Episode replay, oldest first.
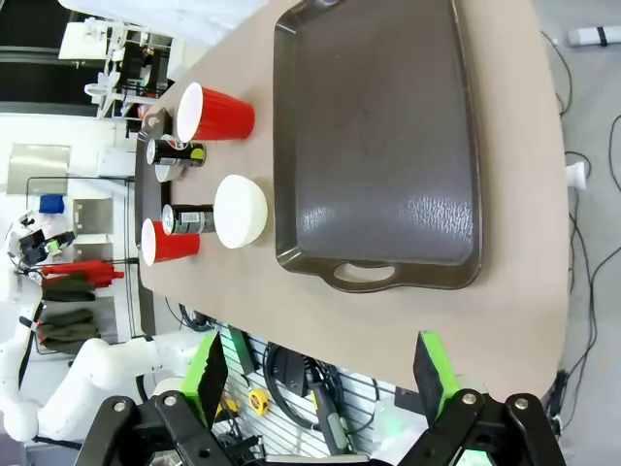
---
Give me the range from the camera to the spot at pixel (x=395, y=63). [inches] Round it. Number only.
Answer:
14
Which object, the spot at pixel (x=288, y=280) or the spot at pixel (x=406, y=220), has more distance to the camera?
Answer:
spot at pixel (x=288, y=280)
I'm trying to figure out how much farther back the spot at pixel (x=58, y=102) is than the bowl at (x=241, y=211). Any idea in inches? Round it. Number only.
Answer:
100
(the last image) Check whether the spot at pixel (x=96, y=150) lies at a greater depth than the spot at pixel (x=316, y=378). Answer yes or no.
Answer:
yes
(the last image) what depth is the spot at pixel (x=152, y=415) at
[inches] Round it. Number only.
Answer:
4
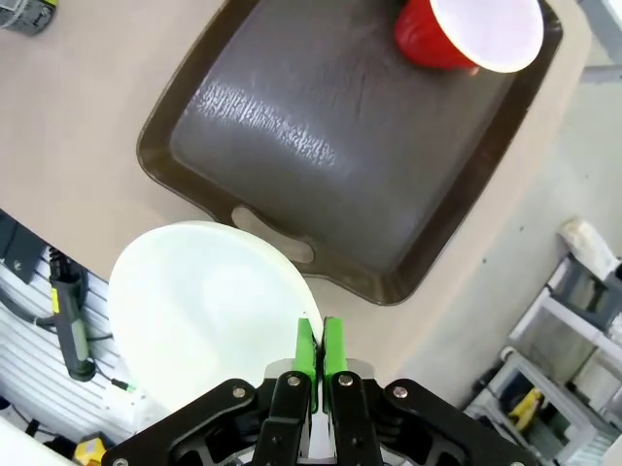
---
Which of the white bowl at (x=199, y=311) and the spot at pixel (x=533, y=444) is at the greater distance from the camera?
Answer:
spot at pixel (x=533, y=444)
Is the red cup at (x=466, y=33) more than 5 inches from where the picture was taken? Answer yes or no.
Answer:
yes
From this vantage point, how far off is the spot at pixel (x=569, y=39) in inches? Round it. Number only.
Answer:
12
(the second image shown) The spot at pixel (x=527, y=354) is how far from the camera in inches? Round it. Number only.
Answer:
65
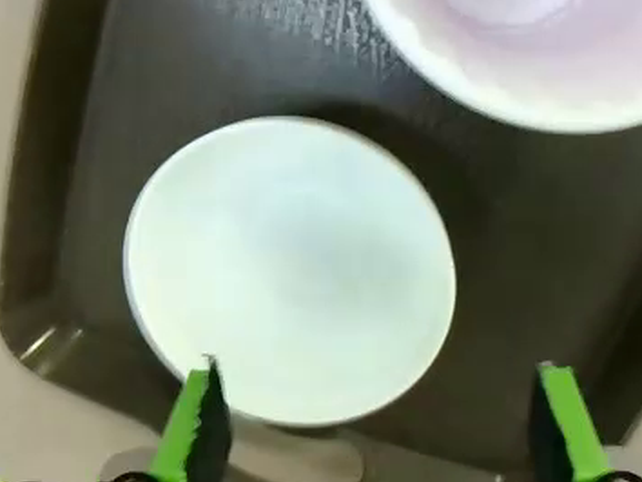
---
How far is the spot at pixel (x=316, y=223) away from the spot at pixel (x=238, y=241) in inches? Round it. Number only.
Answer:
1
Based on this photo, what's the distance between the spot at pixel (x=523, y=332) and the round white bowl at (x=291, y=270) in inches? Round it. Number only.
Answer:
5
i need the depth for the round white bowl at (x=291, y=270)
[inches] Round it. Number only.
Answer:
9
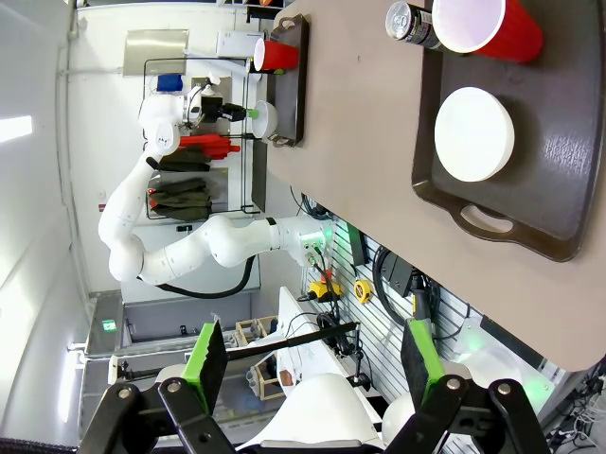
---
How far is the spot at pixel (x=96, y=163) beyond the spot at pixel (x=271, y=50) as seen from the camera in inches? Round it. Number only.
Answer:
112
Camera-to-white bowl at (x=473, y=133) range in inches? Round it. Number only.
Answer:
14
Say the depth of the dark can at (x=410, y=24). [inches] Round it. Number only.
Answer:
14
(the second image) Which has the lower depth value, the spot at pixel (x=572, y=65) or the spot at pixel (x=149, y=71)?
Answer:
spot at pixel (x=149, y=71)
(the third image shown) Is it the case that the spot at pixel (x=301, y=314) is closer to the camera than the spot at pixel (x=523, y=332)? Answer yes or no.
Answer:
yes
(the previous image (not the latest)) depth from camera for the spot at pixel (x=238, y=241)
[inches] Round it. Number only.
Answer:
9
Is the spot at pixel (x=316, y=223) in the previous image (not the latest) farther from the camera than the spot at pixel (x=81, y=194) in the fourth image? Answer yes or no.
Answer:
no
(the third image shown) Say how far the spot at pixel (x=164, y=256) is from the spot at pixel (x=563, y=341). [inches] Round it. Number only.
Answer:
7
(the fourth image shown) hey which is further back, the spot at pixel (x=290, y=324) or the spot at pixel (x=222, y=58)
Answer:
spot at pixel (x=222, y=58)
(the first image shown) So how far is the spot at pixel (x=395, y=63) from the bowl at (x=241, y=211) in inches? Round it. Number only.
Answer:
11
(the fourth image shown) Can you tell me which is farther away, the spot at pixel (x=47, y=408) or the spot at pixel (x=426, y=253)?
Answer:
spot at pixel (x=47, y=408)
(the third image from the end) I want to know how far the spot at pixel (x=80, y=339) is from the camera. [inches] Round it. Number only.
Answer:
17
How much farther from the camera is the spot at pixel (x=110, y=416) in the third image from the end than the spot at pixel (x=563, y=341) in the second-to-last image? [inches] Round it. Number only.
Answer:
10
